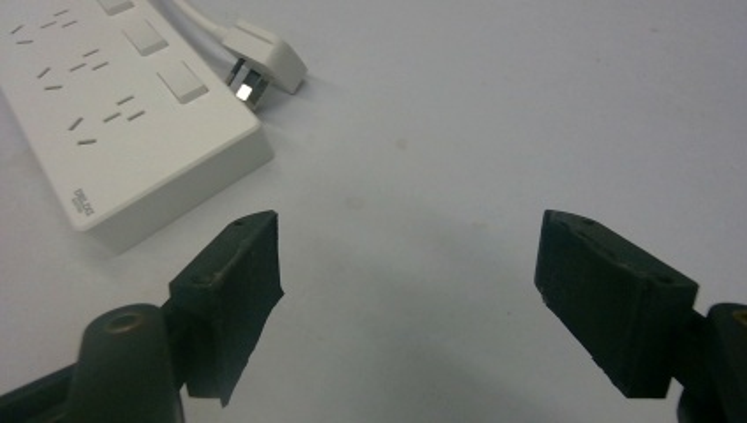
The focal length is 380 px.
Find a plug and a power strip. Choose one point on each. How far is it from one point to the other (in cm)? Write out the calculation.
Plug: pixel (268, 66), depth ≈ 18.7 cm
Power strip: pixel (141, 129), depth ≈ 17.2 cm
Gap in the image plane ≈ 6.3 cm
Depth gap = 18.7 - 17.2 = 1.5 cm
Straight-line distance = sqrt(gap in the image plane^2 + depth gap^2) = sqrt(6.3^2 + 1.5^2) = 6.5 cm
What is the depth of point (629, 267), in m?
0.07
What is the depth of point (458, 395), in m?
0.14
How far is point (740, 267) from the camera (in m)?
0.17
